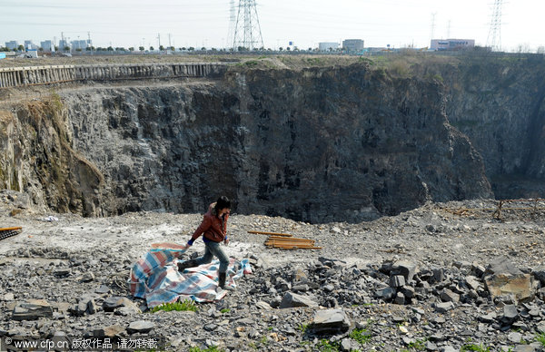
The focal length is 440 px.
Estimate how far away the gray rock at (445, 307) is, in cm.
728.9
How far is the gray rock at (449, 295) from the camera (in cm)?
775.0
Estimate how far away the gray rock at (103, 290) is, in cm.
795.3
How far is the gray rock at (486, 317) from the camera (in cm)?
682.0
